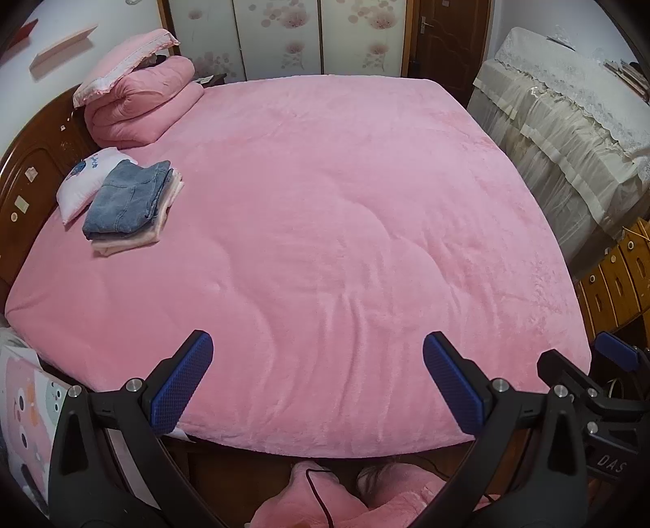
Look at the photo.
Locate the bed and estimate the distance from the camera (centimeters).
(325, 228), 58.9 cm
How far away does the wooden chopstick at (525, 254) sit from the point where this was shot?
The camera can't see the wooden chopstick from here.
